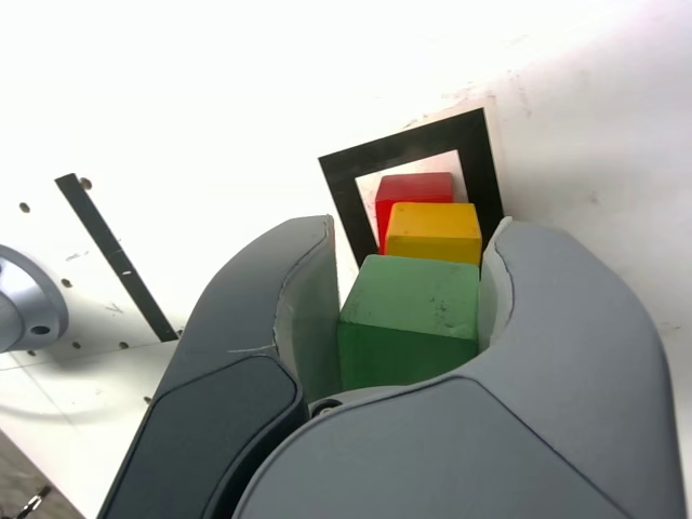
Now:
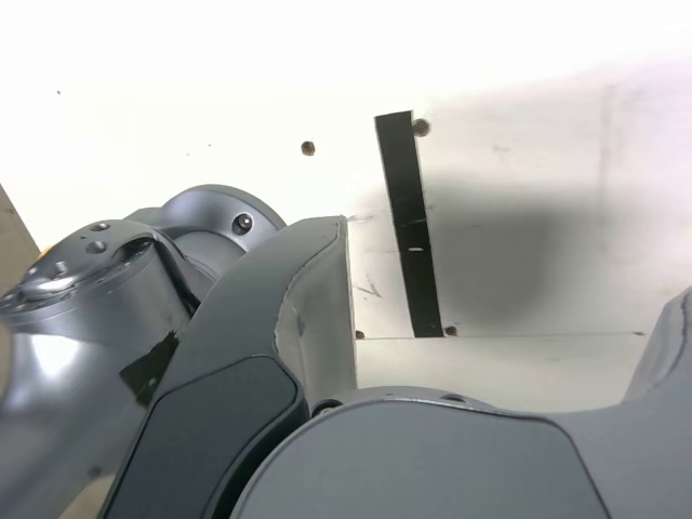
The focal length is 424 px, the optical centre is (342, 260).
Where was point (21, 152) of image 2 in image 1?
out of view
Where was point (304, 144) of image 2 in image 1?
[21, 204]
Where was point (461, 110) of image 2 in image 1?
[103, 168]
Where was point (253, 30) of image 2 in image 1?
out of view
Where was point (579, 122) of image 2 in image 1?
[178, 166]
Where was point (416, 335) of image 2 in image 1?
[161, 340]
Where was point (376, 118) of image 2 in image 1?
[56, 180]
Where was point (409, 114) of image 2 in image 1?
[73, 175]
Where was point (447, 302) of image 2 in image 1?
[167, 311]
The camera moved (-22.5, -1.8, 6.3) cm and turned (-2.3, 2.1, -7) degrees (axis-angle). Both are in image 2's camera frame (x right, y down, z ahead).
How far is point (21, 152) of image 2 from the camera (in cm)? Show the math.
Same point in image 1: out of view, so can't triangulate
Depth by eye ≈ 28.5 cm
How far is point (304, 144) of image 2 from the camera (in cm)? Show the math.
Same point in image 1: (21, 204)
Lens distortion: small
With the camera's turn undone = (21, 204) rotated by (2.3, -2.1, 7) degrees = (4, 143)
Parallax in x = 4 - 304 = -300 px
Pixels from centre = 4 - 342 = -338 px
Depth = (focal length × move right - pixels from centre × move ahead) / parallax = (424 × (-22.5) - (-338) × 6.3) / (-300) = (-9540 - (-2129.4)) / (-300) = -7410.6 / (-300) = 24.7 cm
